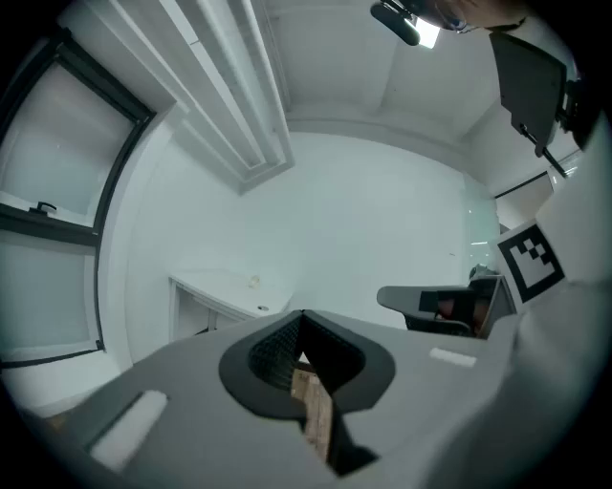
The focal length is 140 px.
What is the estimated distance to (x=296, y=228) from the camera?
1.308m

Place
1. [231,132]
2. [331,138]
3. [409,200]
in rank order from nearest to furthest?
[231,132]
[409,200]
[331,138]

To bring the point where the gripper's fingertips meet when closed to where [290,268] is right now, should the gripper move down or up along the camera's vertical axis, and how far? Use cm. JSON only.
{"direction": "down", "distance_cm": 17.7}

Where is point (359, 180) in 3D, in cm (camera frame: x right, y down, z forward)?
(52.2, -60.6, 129.4)

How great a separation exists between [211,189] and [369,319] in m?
1.737

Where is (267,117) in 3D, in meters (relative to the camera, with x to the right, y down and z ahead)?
(-0.444, -1.464, 1.342)

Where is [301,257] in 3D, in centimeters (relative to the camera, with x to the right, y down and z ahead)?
(-3.3, 12.8, 126.4)

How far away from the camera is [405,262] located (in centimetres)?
112.7

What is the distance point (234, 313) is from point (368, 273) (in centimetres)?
104.5

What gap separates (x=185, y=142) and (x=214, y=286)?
99.1 centimetres

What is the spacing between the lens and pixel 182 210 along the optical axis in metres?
0.813

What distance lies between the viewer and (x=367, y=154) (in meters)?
1.330

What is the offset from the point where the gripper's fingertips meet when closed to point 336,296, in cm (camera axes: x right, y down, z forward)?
(25.3, 40.4, 106.0)

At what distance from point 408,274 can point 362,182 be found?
95.5cm

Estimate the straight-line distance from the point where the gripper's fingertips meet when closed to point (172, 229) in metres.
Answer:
1.117

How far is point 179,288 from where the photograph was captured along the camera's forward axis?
0.798m

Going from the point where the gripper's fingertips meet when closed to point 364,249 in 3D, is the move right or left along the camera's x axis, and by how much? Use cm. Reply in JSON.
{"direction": "right", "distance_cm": 50.6}

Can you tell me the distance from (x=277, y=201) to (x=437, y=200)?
5.437ft

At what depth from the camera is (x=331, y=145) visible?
55.28 inches

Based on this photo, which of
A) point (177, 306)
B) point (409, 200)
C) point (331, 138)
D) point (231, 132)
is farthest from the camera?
point (331, 138)

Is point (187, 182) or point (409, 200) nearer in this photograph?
point (187, 182)

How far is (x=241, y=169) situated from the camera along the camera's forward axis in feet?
4.506

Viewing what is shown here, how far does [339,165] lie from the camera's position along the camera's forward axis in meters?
1.346

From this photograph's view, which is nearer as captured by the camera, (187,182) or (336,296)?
(187,182)

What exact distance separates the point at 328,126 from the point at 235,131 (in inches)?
45.85

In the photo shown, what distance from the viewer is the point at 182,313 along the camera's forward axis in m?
0.845

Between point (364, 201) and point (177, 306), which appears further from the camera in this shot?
point (364, 201)
